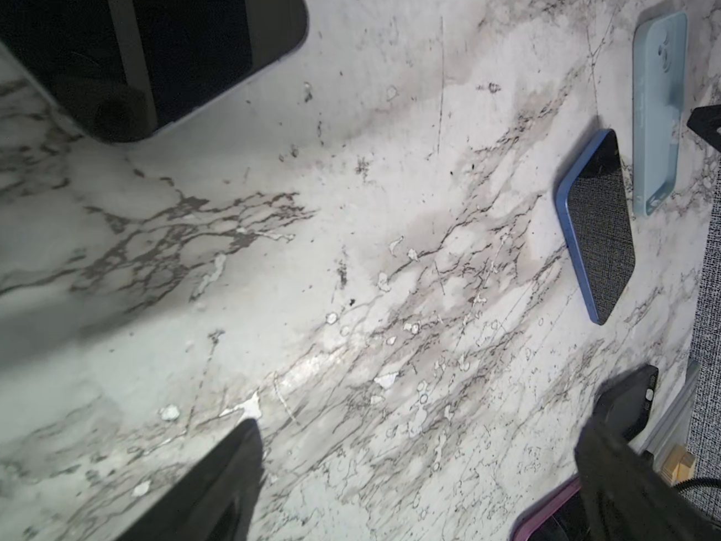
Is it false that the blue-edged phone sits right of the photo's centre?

No

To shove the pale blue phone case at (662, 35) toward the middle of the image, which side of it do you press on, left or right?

Right

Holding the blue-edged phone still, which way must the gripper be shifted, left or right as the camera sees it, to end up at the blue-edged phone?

Right

